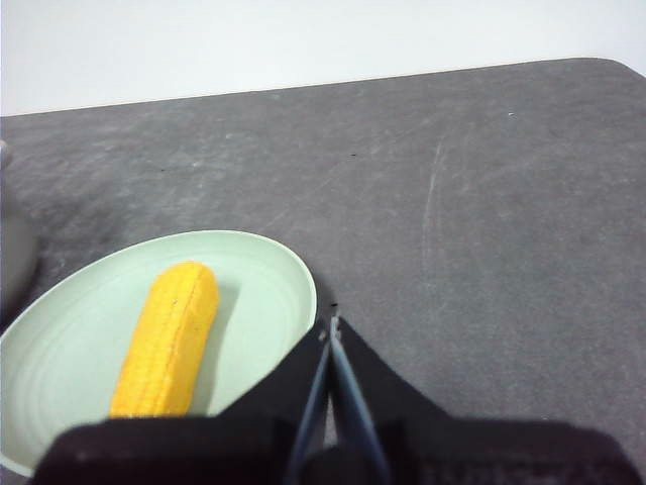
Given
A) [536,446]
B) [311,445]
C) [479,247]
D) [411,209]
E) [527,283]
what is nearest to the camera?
[536,446]

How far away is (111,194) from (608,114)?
55.9cm

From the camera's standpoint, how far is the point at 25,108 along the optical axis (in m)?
0.821

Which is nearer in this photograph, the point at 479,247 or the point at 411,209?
the point at 479,247

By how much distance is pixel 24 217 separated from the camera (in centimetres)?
35.2

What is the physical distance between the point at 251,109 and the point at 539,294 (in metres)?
0.524

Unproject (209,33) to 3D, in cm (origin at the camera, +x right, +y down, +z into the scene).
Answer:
(-19.2, -32.7, 72.2)

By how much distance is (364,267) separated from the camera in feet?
1.126

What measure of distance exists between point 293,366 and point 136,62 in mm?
798

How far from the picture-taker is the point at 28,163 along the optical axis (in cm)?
61.3

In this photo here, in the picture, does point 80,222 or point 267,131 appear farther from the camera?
point 267,131

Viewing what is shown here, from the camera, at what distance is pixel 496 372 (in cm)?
25.2

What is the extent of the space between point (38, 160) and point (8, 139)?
0.148 m

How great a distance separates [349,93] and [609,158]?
385 millimetres

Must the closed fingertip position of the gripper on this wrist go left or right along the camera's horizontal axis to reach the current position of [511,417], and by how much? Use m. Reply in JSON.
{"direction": "right", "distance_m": 0.090}

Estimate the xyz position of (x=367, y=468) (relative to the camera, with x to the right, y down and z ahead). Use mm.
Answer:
(6, 38, 76)

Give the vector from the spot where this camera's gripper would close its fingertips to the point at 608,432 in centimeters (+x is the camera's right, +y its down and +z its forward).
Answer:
(13.2, 6.5, 8.3)

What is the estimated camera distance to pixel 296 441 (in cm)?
7.6

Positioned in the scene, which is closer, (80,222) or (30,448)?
(30,448)

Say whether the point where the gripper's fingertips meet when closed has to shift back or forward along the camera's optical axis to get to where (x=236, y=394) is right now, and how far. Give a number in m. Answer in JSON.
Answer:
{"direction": "forward", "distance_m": 0.123}

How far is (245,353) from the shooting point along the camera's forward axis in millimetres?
282

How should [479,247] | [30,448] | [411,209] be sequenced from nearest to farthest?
1. [30,448]
2. [479,247]
3. [411,209]

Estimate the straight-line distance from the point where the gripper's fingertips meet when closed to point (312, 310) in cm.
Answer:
13.9

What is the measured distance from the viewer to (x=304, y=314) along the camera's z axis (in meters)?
0.283

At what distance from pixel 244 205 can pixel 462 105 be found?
327 millimetres

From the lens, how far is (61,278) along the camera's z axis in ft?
1.248

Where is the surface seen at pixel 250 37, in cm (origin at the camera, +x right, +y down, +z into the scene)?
(-12.7, -32.1, 72.2)
